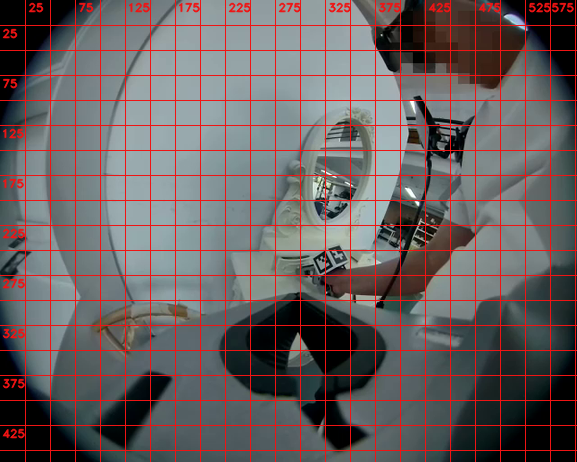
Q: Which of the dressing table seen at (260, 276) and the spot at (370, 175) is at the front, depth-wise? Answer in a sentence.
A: Of the dressing table seen at (260, 276) and the spot at (370, 175), the lower depth value goes to the dressing table seen at (260, 276).
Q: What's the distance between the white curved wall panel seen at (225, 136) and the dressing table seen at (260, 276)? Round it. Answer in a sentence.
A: Measured point to point, the white curved wall panel seen at (225, 136) and the dressing table seen at (260, 276) are 52 centimeters apart.
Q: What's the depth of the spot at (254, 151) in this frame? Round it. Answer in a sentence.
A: Measured from the camera, the spot at (254, 151) is 46 centimeters away.
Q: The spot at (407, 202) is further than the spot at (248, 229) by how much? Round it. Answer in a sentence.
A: The extra depth of the spot at (407, 202) over the spot at (248, 229) is 377 centimeters.
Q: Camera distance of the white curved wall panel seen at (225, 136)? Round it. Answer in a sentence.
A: From the viewpoint of this photo, the white curved wall panel seen at (225, 136) is 38 centimeters away.
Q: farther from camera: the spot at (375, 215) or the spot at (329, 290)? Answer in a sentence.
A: Measured from the camera, the farther of the spot at (375, 215) and the spot at (329, 290) is the spot at (375, 215).
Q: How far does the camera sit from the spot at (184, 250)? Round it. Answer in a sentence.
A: The range from the camera to the spot at (184, 250) is 46 centimeters.
